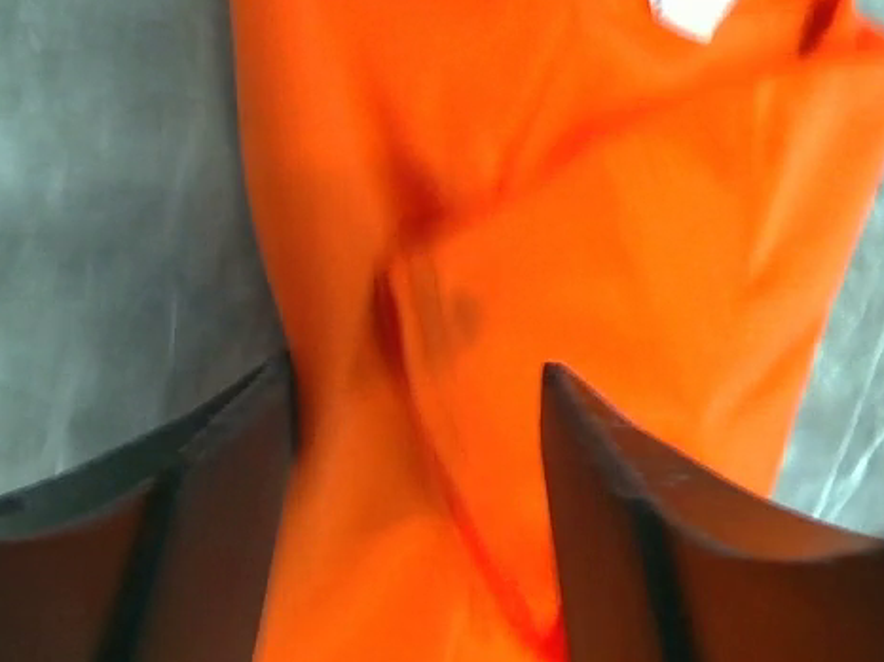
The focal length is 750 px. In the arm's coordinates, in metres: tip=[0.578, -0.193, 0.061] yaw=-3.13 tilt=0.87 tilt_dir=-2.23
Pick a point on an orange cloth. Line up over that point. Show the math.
Orange cloth: pixel (507, 177)
Spot straight below the gripper: (362, 346)
Gap right in the picture ≈ 0.041 m
Gap up in the picture ≈ 0.036 m
Picture right, in the arm's axes = (cos(yaw), sin(yaw)) = (cos(-3.13), sin(-3.13)) = (-1.000, -0.012)
Picture up, in the arm's axes = (-sin(yaw), cos(yaw)) = (0.012, -1.000)
Move = gap right × picture right + gap up × picture up = 0.041 × (-1.000, -0.012) + 0.036 × (0.012, -1.000) = (-0.041, -0.036) m
Target = tip + move = (0.578, -0.193) + (-0.041, -0.036) = (0.537, -0.229) m
Length of the move = √((-0.041)² + (-0.036)²) = 0.055 m
Lined up to begin with (within 0.02 m)? 0.055 ≥ 0.02, so no
